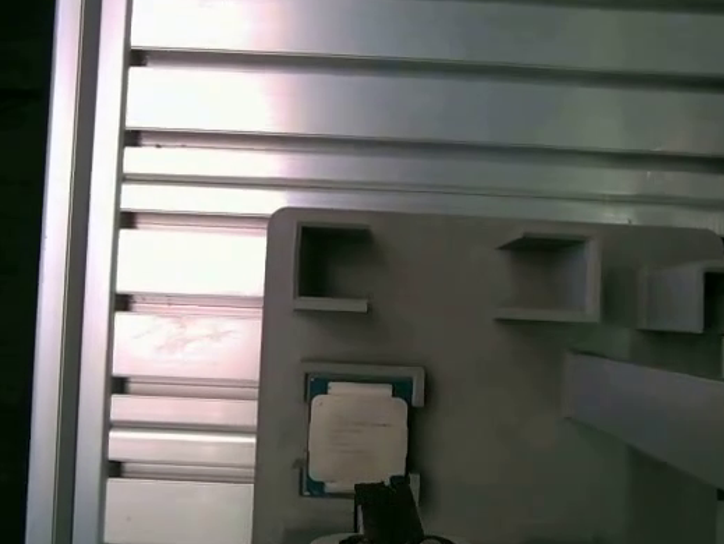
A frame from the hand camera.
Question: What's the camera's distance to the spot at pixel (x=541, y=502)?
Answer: Approximately 25.7 cm

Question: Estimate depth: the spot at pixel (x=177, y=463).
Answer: Approximately 26.1 cm

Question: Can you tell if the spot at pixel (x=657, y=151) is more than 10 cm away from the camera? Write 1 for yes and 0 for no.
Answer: 1

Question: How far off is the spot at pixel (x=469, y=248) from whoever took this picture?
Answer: Approximately 26.3 cm

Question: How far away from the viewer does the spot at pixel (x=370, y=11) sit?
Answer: Approximately 27.5 cm

